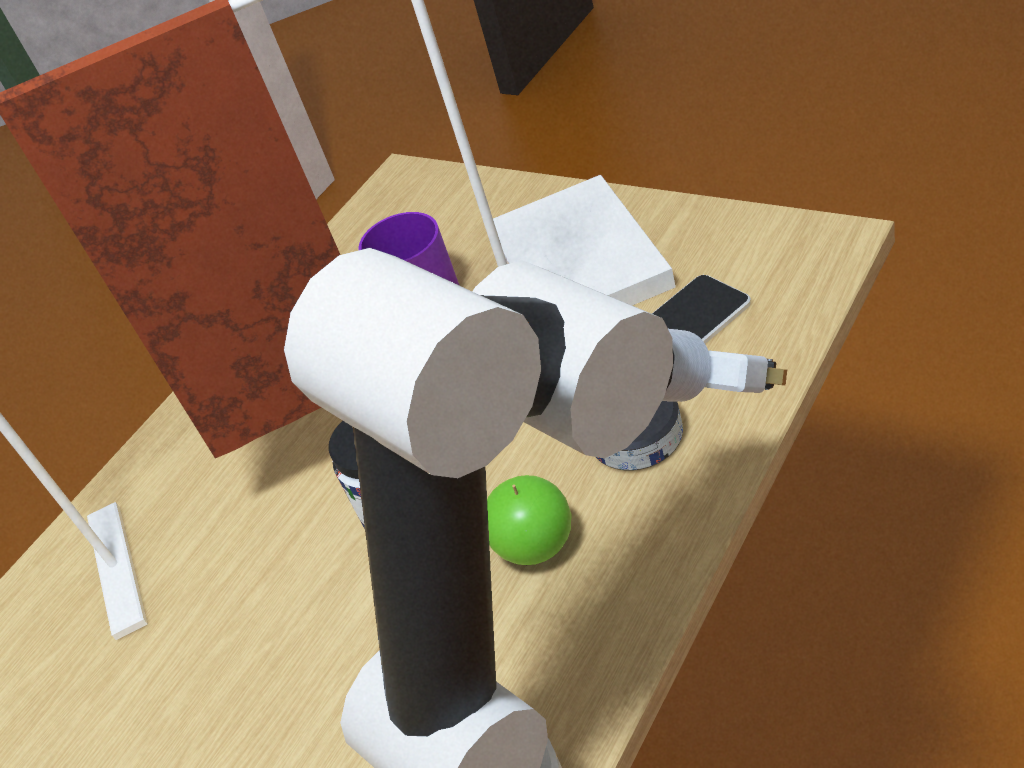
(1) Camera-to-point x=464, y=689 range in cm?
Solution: 71.8
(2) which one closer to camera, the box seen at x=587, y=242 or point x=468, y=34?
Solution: box seen at x=587, y=242
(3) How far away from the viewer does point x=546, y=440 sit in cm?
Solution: 109.0
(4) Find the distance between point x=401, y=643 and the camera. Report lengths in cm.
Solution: 69.7
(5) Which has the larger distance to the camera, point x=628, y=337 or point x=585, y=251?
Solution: point x=585, y=251
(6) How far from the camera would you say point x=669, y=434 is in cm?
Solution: 102.2
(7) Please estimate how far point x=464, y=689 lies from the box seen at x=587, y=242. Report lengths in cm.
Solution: 62.5
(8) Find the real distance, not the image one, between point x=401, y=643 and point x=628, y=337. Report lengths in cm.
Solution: 22.3
